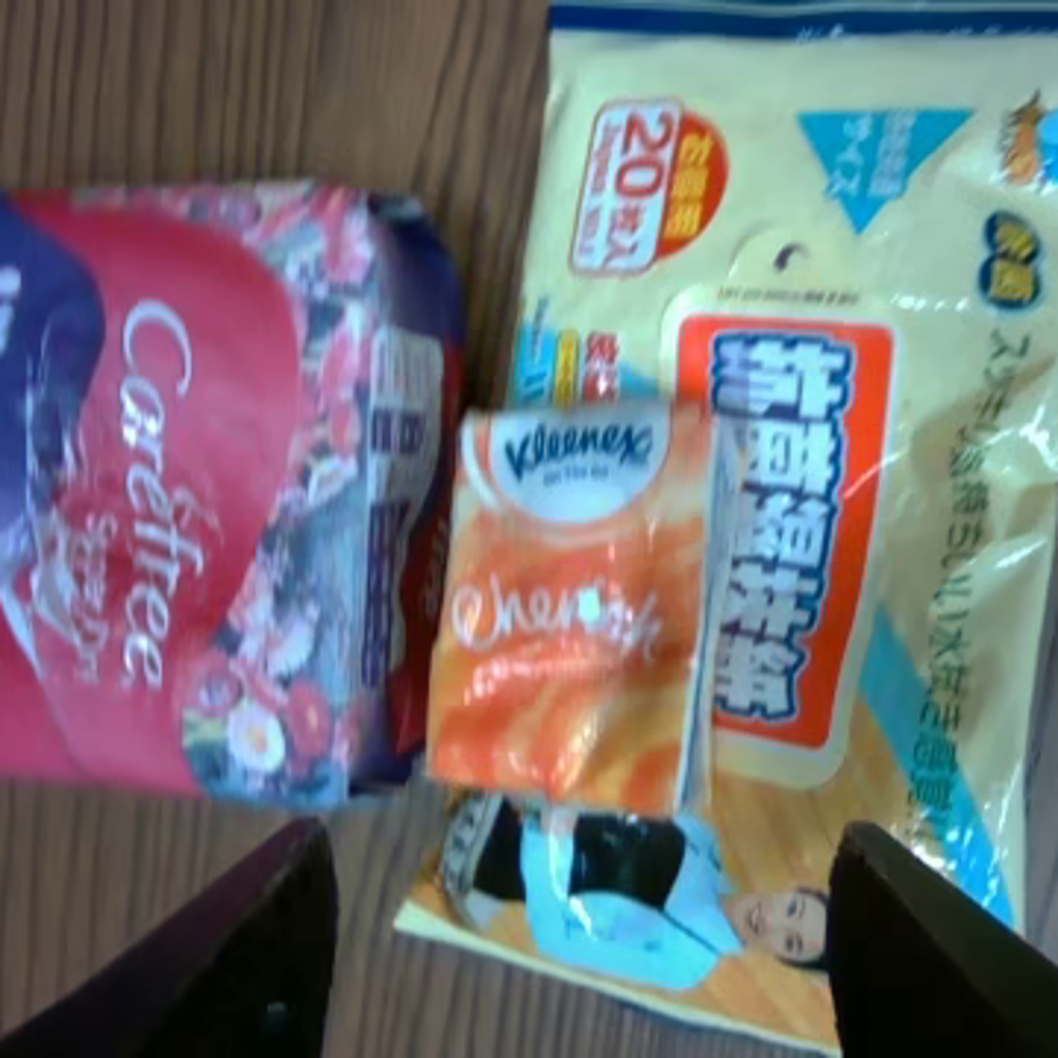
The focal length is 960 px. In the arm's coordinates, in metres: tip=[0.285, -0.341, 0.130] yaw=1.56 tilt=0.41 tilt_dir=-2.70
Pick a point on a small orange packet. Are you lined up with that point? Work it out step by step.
Small orange packet: pixel (595, 486)
Going straight down, the gripper lands at: (662, 683)
Offset right in the image ~ -0.014 m
Offset up in the image ~ 0.037 m
Image right, in the arm's axes = (cos(yaw), sin(yaw)) = (cos(1.56), sin(1.56)) = (0.011, 1.000)
Image up, in the arm's axes = (-sin(yaw), cos(yaw)) = (-1.000, 0.011)
Move = offset right * image right + offset up * image up = -0.014 * (0.011, 1.000) + 0.037 * (-1.000, 0.011) = (-0.037, -0.014) m
Target = tip + move = (0.285, -0.341) + (-0.037, -0.014) = (0.248, -0.355) m
Length of the move = sqrt((-0.037)**2 + (-0.014)**2) = 0.040 m
Lined up (within 0.02 m)? 0.040 >= 0.02, so no
